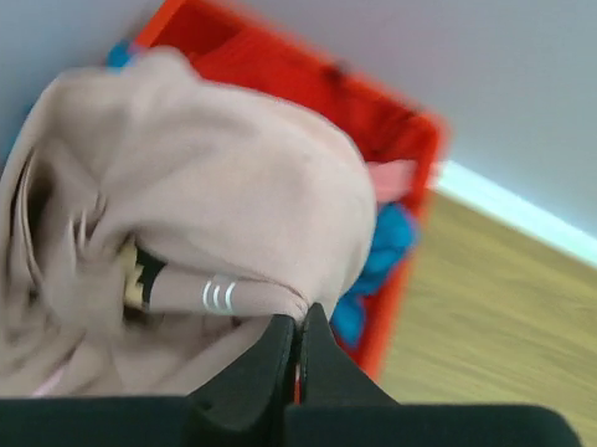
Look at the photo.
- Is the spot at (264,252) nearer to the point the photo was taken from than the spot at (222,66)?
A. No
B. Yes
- B
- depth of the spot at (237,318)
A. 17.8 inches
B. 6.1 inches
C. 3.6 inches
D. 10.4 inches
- B
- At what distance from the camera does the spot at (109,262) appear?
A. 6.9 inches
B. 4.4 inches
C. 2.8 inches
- A
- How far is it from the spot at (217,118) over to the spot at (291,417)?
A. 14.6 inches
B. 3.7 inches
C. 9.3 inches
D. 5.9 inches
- D
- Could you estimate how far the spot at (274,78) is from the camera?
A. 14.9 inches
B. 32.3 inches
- A
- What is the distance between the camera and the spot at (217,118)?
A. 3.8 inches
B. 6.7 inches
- B
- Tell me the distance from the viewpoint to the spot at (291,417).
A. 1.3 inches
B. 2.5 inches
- A
